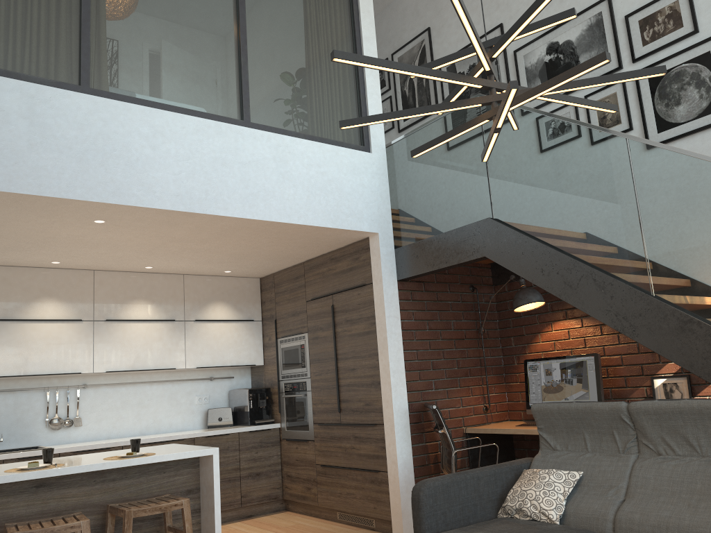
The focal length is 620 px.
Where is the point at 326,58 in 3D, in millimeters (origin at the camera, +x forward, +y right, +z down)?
(5210, -244, -1759)

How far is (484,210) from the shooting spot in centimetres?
446

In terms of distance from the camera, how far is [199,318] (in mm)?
6235

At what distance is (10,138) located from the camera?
3.57 m

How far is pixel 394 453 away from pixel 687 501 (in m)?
2.31

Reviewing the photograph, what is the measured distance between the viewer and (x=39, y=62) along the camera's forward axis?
379 centimetres

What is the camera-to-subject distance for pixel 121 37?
4.14 meters

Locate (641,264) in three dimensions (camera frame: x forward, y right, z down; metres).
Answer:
(3.50, 1.62, -0.01)

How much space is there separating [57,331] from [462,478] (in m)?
3.85

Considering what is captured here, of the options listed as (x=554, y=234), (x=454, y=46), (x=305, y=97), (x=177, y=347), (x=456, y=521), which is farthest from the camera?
(x=454, y=46)

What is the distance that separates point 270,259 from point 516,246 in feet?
8.26

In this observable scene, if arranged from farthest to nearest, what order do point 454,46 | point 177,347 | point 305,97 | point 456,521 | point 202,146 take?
point 454,46
point 177,347
point 305,97
point 202,146
point 456,521

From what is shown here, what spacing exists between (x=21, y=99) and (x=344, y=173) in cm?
234

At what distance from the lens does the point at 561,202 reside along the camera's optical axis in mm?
3941

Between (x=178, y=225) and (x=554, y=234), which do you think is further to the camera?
(x=178, y=225)

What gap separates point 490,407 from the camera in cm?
550

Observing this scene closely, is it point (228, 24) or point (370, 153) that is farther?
point (370, 153)

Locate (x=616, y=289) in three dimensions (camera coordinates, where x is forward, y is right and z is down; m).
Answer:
(3.56, 1.51, 0.13)

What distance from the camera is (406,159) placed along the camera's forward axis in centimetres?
519

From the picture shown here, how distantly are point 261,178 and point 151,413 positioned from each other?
292 cm

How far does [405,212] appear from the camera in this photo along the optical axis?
5162 mm

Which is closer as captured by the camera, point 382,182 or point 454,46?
point 382,182

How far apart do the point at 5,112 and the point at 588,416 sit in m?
3.79
